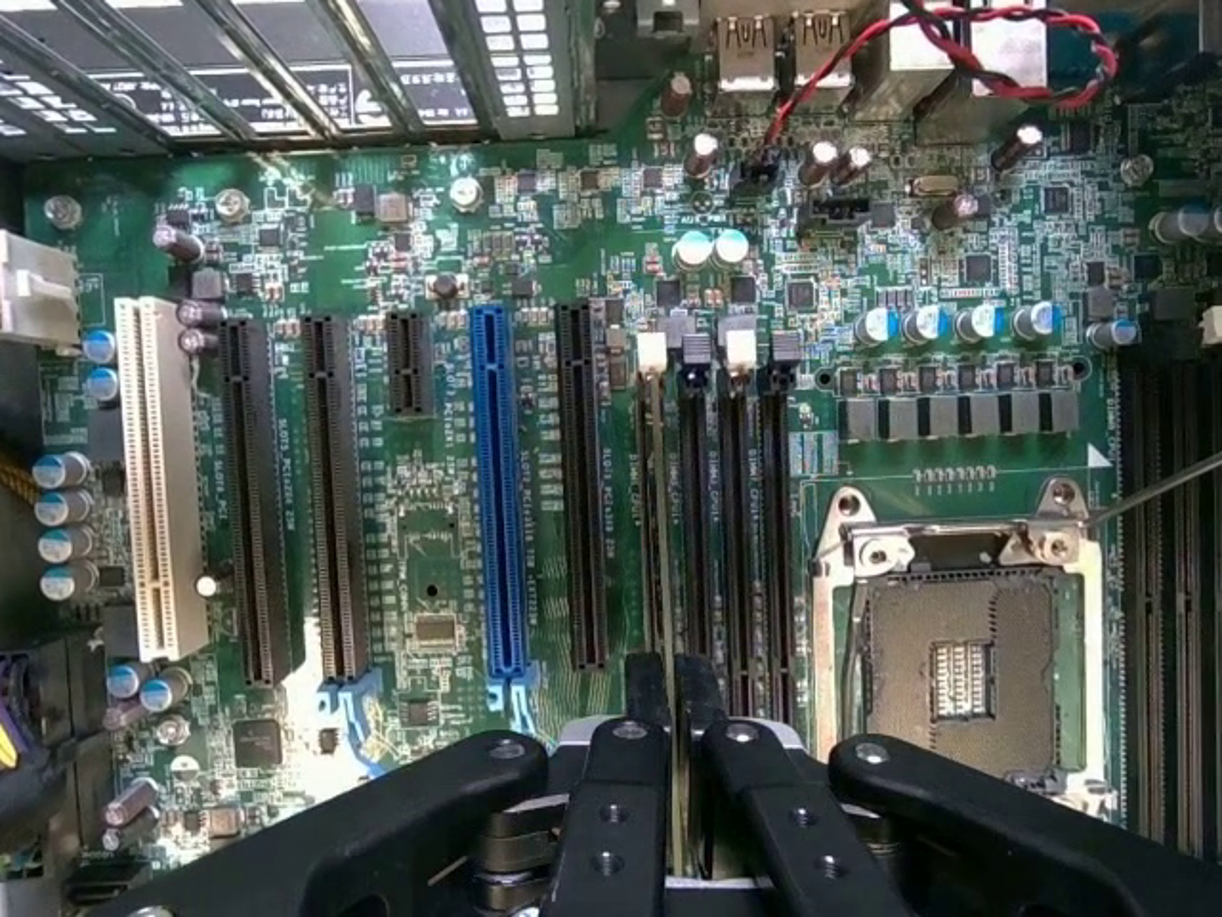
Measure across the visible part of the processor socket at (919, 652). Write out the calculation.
Physical span ≈ 7.7 cm
Edges: (812, 657), (1102, 644)
Span in the image = √((1102 − 812)² + (657 − 644)²) = 290 px
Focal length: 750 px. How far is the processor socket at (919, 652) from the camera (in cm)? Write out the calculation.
Depth = focal length × physical span ÷ span in the image = 750 × 7.7 ÷ 290 = 19.9 cm
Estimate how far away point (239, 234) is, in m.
0.189
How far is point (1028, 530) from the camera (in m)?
0.190
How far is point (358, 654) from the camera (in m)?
0.186
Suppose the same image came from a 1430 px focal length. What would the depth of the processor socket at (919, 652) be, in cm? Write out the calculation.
Depth = focal length × physical span ÷ span in the image = 1430 × 7.7 ÷ 290 = 38.0 cm
